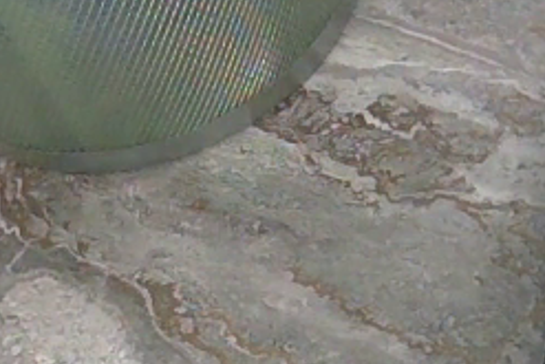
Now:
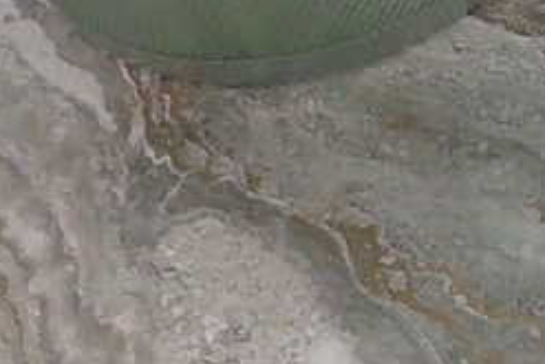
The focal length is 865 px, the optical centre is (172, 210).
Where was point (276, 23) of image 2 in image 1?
[101, 124]
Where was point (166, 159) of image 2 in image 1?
[15, 230]
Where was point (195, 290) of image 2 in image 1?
[31, 333]
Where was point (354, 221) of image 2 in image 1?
[157, 280]
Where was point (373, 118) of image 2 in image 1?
[177, 201]
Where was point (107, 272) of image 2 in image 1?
out of view
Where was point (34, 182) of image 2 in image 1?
out of view
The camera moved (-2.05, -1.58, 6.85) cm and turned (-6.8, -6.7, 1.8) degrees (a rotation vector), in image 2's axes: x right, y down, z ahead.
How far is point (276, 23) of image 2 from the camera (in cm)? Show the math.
In image 1: (101, 124)
Lens distortion: small
Without the rotation = (101, 124) rotated by (6.8, 6.7, -1.8) degrees = (198, 20)
Parallax in x = 198 - 276 = -78 px
Pixels from centre = 198 - 172 = 26 px
Depth = (focal length · move right - pixels from centre · move ahead) / parallax = (865 · (-2.05) - 26 · 6.85) / (-78) = (-1773.25 - 178.1) / (-78) = -1951.35 / (-78) = 25.0 cm
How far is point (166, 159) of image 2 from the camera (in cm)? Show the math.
In image 1: (15, 230)
Lens distortion: small
Without the rotation = (15, 230) rotated by (6.8, 6.7, -1.8) degrees = (117, 131)
Parallax in x = 117 - 166 = -49 px
Pixels from centre = 117 - 172 = -55 px
Depth = (focal length · move right - pixels from centre · move ahead) / parallax = (865 · (-2.05) - (-55) · 6.85) / (-49) = (-1773.25 - (-376.75)) / (-49) = -1396.5 / (-49) = 28.5 cm
